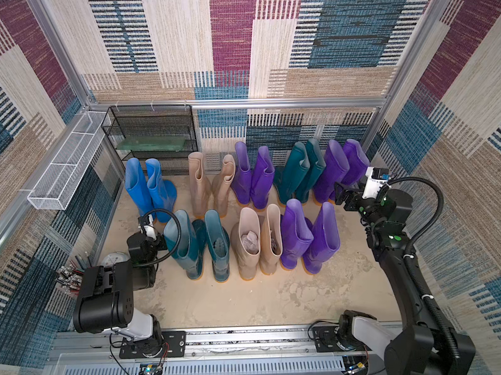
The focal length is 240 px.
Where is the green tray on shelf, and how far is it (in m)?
(131, 143), 0.997 m
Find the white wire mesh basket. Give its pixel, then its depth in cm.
(54, 189), 71.2 cm
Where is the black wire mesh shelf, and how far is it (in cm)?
(167, 134), 109.6 cm
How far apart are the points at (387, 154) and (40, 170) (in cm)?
125.8
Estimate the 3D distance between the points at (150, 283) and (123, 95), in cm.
72.2
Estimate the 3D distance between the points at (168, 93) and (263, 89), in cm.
37.4
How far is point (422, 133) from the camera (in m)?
0.81
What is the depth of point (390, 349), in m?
0.45
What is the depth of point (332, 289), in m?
0.85
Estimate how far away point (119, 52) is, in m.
0.81
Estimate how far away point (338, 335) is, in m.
0.73
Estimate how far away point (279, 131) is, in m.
1.09
